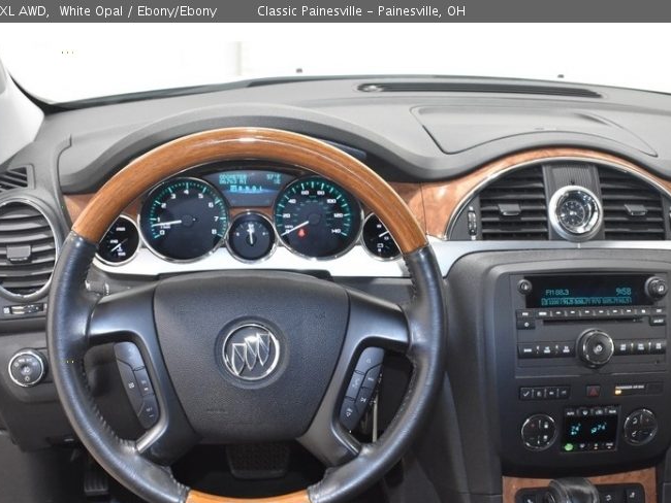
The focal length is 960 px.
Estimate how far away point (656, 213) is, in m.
1.071
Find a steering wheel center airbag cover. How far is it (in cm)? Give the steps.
Location: (217, 328)
Edge pixels: (161, 344), (337, 357)
Span in the image = √((337 − 161)² + (357 − 344)²) = 176 px
True span ≈ 16.8 cm
Distance from the camera = focal length × true span ÷ span in the image = 960 × 16.8 ÷ 176 = 91.6 cm
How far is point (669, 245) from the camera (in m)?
1.069
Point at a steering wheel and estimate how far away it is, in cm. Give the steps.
Location: (246, 329)
Edge pixels: (48, 335), (444, 354)
Span in the image = √((444 − 48)² + (354 − 335)²) = 396 px
True span ≈ 37.5 cm
Distance from the camera = focal length × true span ÷ span in the image = 960 × 37.5 ÷ 396 = 90.9 cm
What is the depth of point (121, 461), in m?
0.858
